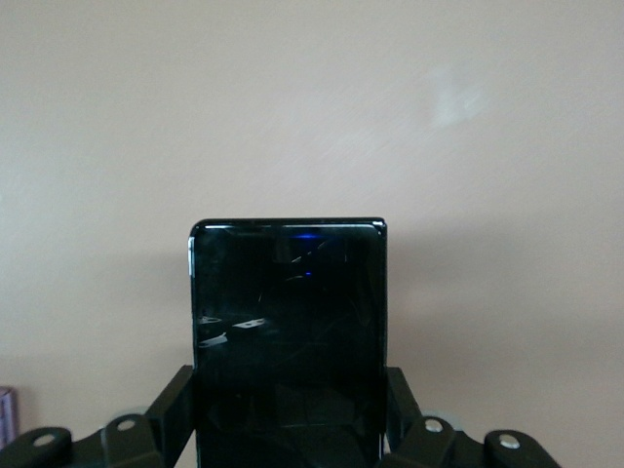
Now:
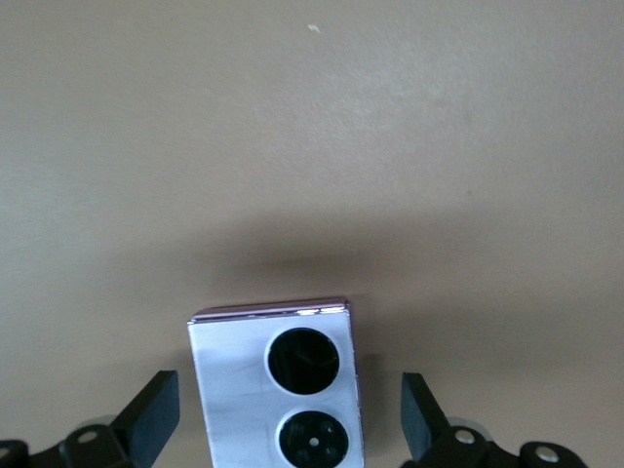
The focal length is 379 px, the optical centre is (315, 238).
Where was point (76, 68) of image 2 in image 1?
out of view
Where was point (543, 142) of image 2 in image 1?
[145, 298]
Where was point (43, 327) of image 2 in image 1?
out of view
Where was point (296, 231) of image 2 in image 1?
out of view
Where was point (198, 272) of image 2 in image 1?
out of view
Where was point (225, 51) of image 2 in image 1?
out of view
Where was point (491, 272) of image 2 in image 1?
[111, 382]
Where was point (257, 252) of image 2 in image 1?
out of view
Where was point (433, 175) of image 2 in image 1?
[73, 310]
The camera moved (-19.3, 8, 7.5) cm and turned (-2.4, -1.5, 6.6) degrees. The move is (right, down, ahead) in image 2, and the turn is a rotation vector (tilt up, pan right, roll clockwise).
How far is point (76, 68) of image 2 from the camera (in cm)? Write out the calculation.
Same point in image 1: out of view, so can't triangulate
Depth ~ 17.2 cm
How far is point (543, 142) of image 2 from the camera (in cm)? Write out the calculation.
Same point in image 1: (145, 298)
Lens distortion: small
With the camera's turn undone = (145, 298) rotated by (2.4, 1.5, -6.6) degrees = (165, 299)
Shift in x = 165 - 543 = -378 px
Pixels from centre = 165 - 315 = -150 px
Depth = (focal length * move right - pixels from centre * move ahead) / shift = (379 * (-19.3) - (-150) * 7.5) / (-378) = (-7314.7 - (-1125)) / (-378) = -6189.7 / (-378) = 16.4 cm
